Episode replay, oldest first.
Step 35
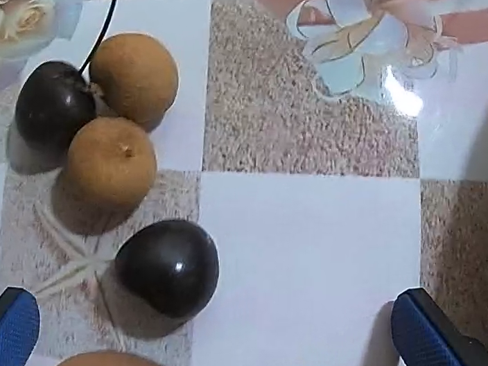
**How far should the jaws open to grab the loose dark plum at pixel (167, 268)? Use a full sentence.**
To fit around the loose dark plum at pixel (167, 268), the fingers should spread 2.5 cm.

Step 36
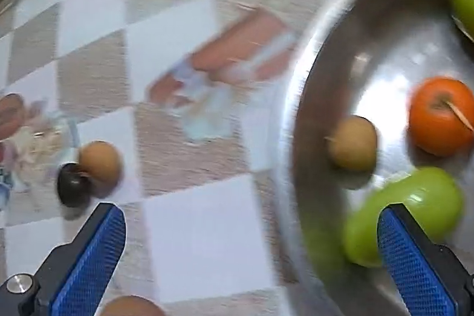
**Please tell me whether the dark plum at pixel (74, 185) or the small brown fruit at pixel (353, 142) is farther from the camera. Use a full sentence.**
Between the dark plum at pixel (74, 185) and the small brown fruit at pixel (353, 142), the one lying at greater depth is the dark plum.

